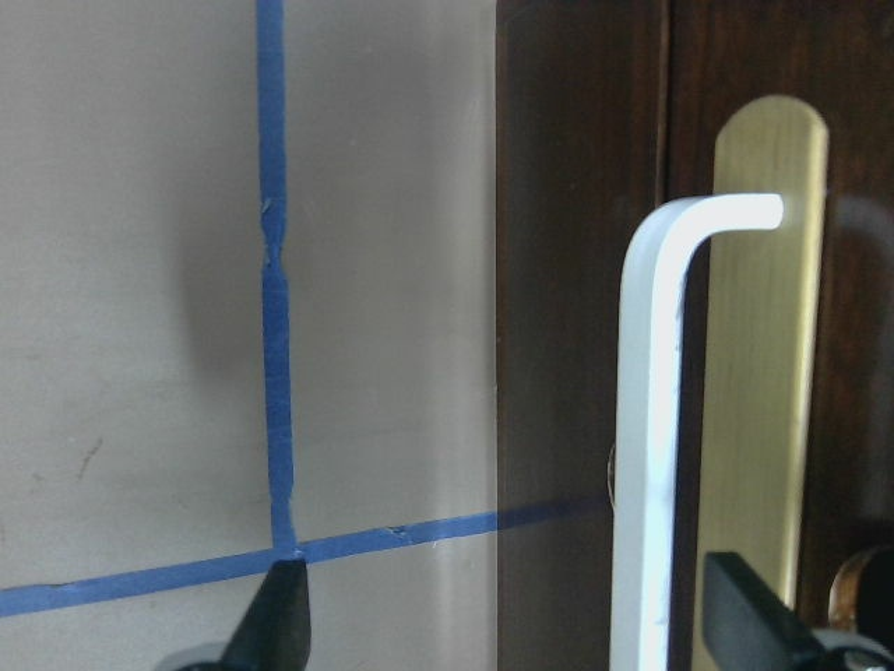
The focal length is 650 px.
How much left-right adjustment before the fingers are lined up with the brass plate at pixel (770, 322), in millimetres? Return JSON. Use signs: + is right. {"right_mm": 57}
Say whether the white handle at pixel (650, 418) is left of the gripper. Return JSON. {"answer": false}
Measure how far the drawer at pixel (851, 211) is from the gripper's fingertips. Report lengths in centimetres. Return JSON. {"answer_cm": 11.2}
